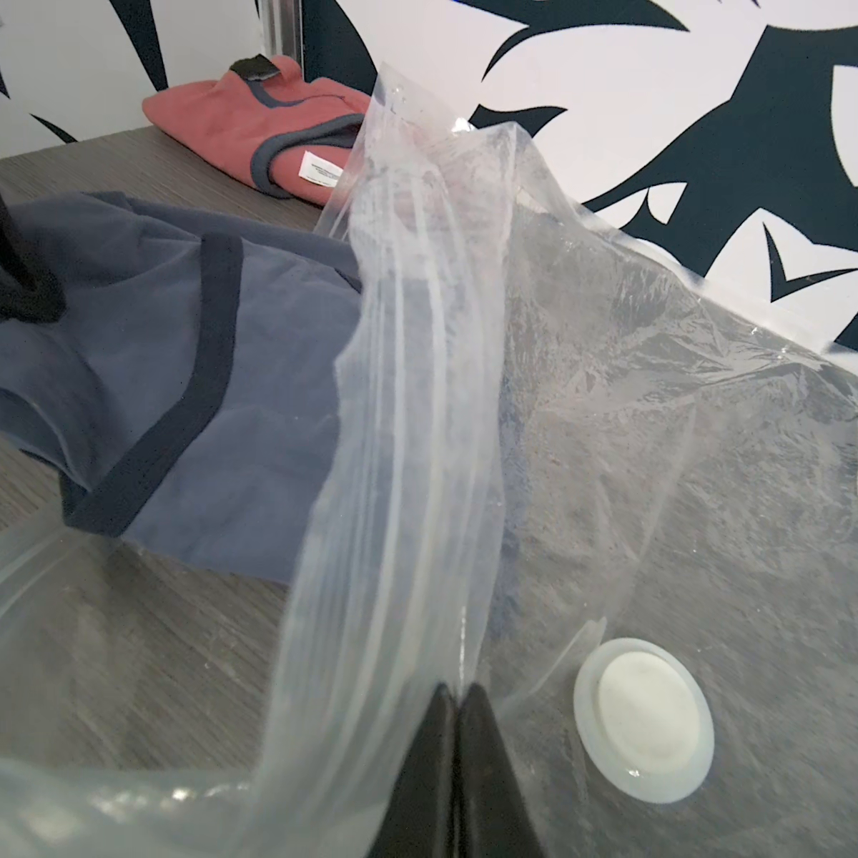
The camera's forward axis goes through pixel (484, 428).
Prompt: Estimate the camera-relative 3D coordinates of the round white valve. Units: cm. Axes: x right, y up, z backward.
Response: (6.8, -11.0, -19.0)

